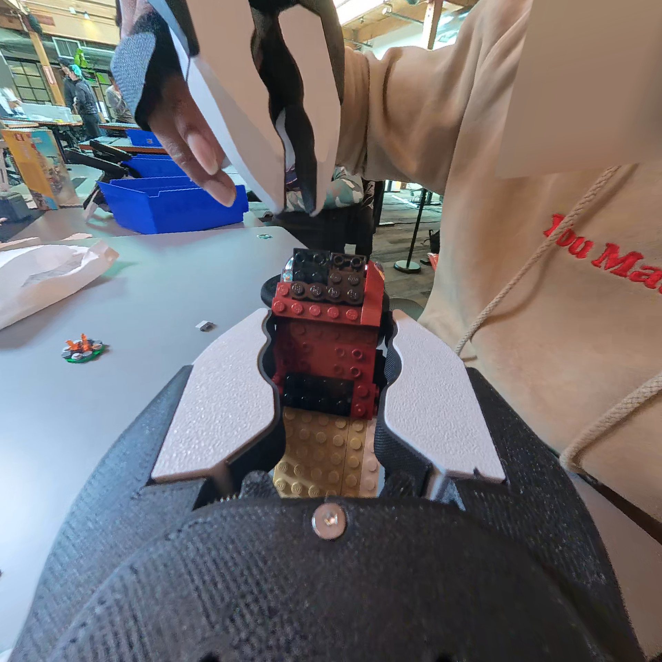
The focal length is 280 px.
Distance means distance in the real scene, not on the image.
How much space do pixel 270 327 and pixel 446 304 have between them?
0.880 ft

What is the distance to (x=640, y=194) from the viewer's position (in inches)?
6.72

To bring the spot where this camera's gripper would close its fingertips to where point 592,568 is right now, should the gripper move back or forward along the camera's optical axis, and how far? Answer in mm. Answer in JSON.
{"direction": "back", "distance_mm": 96}

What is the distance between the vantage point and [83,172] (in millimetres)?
1376

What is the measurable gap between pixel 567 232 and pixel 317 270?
7.87 inches

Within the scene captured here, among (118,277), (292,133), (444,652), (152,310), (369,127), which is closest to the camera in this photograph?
(444,652)

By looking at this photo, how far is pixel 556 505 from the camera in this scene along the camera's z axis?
0.184 feet

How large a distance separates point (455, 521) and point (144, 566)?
0.172ft

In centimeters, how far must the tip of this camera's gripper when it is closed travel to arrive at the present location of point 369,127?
29.3

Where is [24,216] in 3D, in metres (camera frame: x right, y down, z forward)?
(-0.798, -0.300, 0.725)

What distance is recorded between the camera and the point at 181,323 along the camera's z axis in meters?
0.335

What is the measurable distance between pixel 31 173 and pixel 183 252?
0.665 meters

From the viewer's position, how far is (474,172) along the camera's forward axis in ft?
0.850

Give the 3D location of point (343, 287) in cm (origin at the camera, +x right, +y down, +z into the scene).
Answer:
(0.5, -1.9, 12.1)

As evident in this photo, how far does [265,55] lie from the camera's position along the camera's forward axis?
0.424ft

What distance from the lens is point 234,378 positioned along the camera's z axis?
8.6 centimetres

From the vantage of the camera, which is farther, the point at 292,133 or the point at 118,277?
the point at 118,277

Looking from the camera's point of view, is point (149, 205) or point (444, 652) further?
point (149, 205)

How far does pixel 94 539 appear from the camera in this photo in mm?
50

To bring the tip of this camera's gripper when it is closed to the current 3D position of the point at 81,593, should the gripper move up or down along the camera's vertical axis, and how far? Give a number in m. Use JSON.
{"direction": "down", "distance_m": 0.051}

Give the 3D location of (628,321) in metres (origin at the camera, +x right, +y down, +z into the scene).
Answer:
(0.189, -0.006, 0.177)

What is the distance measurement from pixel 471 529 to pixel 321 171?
137 millimetres

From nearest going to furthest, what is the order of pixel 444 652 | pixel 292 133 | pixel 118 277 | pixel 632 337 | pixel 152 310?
1. pixel 444 652
2. pixel 292 133
3. pixel 632 337
4. pixel 152 310
5. pixel 118 277

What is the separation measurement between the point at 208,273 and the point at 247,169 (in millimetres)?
379

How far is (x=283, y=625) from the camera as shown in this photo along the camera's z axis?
0.039 m

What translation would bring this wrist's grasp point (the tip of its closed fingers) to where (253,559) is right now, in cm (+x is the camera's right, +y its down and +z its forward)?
(-1.2, 4.6, -9.9)

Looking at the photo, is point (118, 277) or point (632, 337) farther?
point (118, 277)
